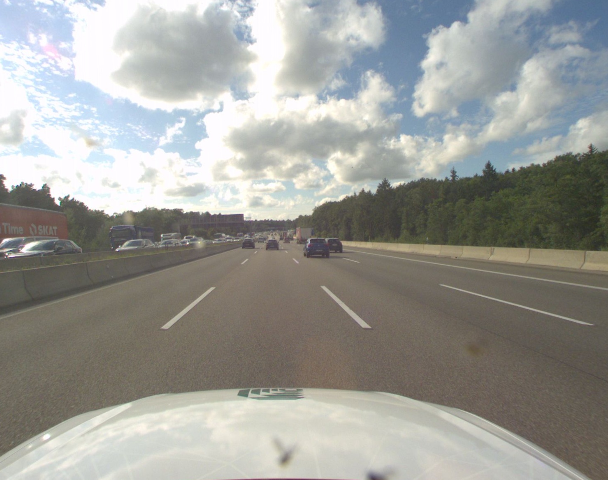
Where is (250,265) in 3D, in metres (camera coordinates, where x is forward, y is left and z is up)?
(23.26, 3.31, -1.47)

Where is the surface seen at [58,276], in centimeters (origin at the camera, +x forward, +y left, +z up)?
(1126, 741, -109)

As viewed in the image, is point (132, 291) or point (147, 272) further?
point (147, 272)

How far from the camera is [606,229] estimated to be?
47.9 m

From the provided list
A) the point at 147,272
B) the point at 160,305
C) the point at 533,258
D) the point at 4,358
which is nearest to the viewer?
the point at 4,358

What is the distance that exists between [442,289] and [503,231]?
214ft

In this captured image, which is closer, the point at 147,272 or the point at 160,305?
the point at 160,305

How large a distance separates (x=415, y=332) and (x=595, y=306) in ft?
16.2

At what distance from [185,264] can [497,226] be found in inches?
2308

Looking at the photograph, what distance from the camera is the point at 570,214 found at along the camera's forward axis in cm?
5646

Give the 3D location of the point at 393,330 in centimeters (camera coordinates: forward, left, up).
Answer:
(667, -139, -145)

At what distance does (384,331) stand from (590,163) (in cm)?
7420

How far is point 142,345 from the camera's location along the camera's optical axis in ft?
18.4

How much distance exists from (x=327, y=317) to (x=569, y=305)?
211 inches

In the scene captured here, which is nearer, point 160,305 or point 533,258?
point 160,305

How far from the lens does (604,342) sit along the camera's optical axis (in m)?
6.09

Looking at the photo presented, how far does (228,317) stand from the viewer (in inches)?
300

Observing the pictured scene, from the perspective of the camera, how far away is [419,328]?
6862mm

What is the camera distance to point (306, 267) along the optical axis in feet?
69.5

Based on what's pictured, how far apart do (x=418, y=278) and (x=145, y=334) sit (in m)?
10.8

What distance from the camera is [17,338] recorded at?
592cm

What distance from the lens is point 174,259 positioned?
24.7 meters

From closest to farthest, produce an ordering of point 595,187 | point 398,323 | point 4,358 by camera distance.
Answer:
point 4,358
point 398,323
point 595,187
